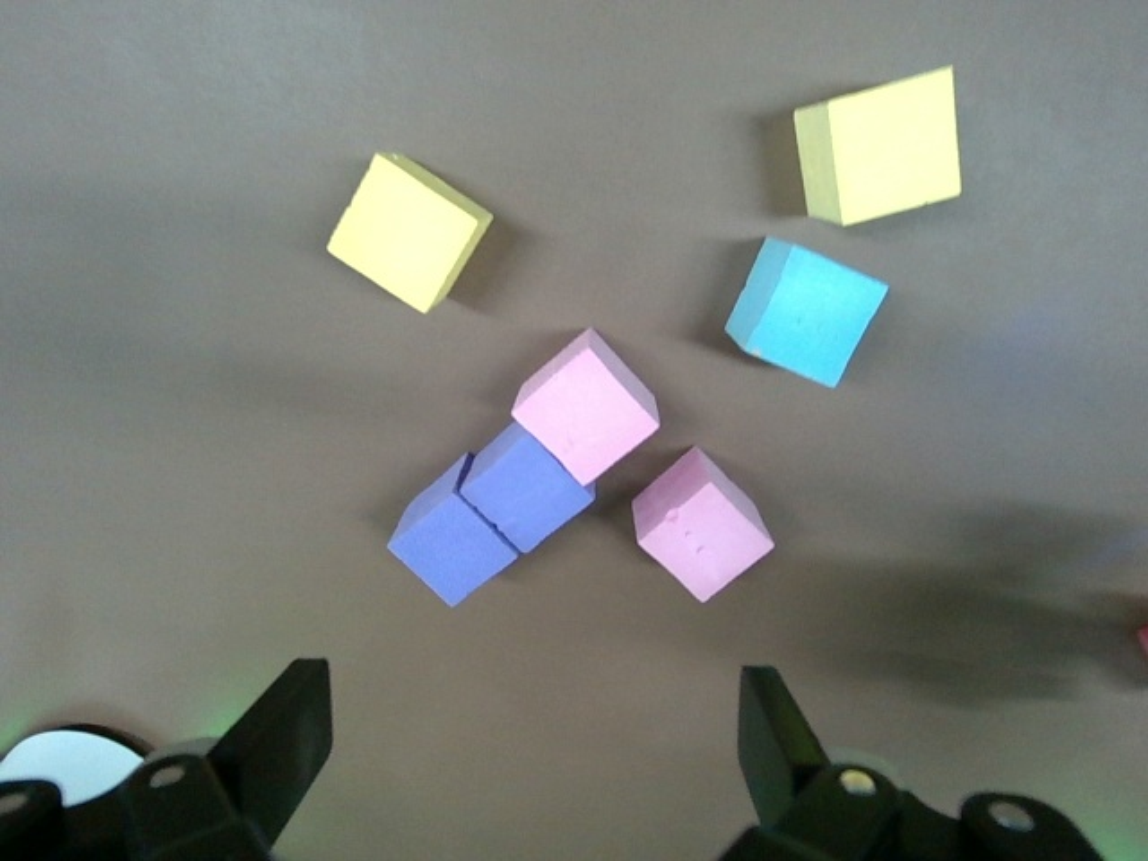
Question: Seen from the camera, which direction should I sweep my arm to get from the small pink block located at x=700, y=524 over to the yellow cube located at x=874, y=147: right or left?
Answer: right

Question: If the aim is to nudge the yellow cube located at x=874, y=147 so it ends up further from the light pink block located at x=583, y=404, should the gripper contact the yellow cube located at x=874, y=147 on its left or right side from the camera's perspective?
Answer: left

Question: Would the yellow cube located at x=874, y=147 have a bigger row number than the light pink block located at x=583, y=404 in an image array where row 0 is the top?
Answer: no

